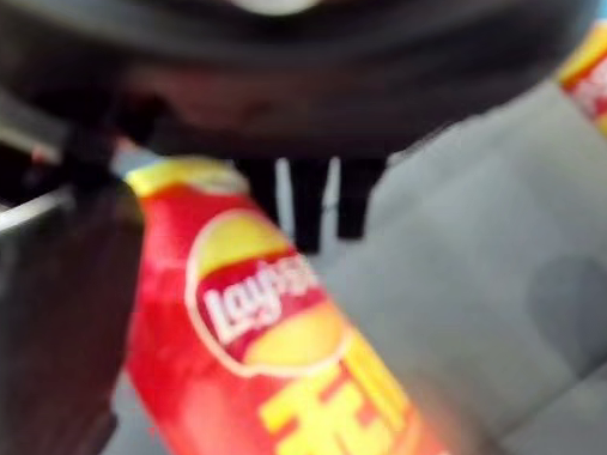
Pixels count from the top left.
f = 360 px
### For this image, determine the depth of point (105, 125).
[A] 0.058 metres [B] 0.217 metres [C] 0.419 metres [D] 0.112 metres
A

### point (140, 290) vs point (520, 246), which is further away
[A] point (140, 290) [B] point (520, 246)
B

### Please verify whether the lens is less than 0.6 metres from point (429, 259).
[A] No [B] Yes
B

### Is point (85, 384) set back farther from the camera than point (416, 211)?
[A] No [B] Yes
A

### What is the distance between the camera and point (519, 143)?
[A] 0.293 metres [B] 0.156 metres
A

